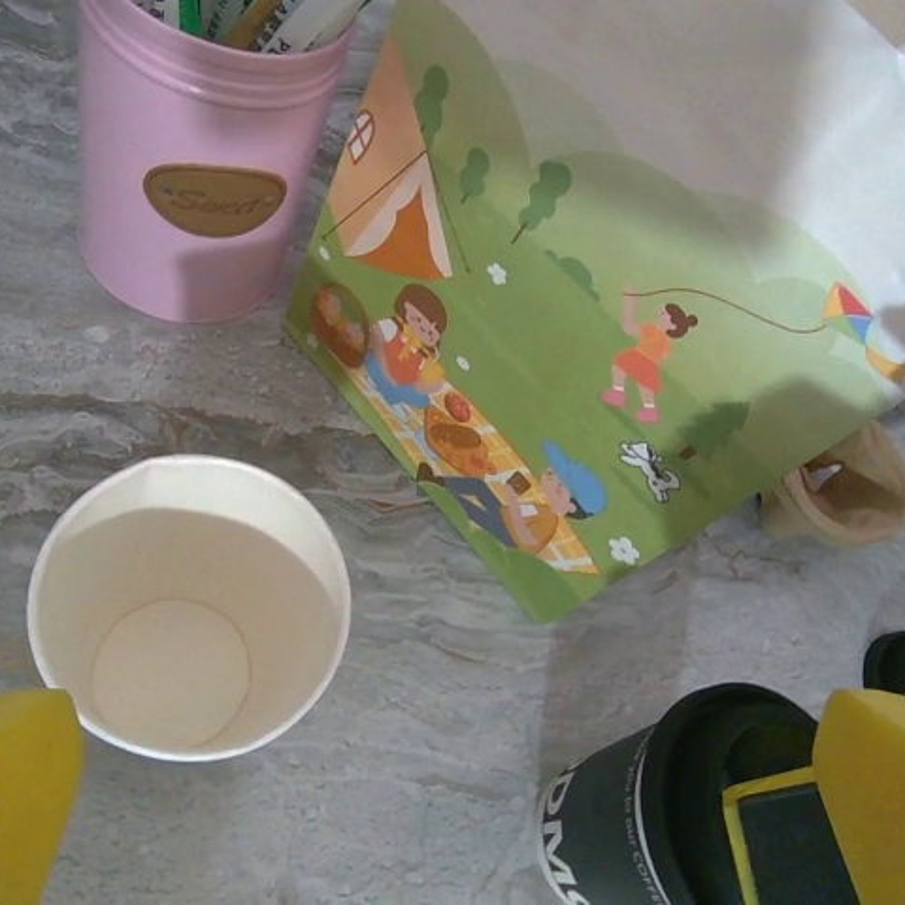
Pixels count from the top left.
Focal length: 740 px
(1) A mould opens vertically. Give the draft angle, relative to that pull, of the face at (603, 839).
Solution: 8°
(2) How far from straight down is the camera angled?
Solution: 37°
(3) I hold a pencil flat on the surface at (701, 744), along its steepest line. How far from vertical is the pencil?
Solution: 29°
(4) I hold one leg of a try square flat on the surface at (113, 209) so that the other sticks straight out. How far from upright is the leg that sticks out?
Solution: 90°
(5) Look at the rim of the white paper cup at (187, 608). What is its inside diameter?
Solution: 7.9 centimeters
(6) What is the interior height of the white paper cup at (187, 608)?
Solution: 10.5 centimeters
